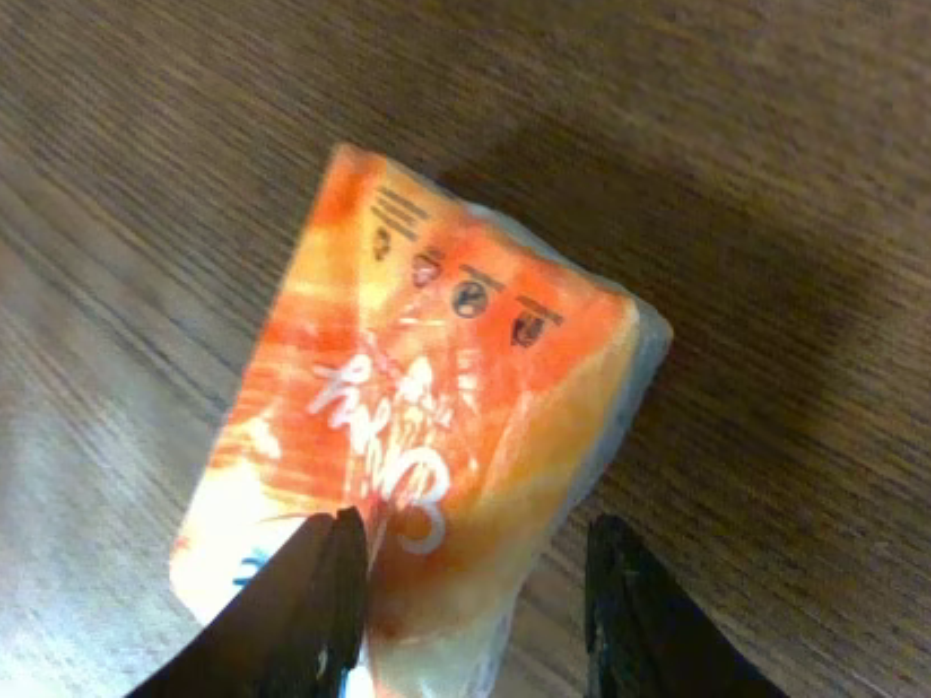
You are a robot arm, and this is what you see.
For the hand to aim right at the packet, up or down according to its camera?
Up.
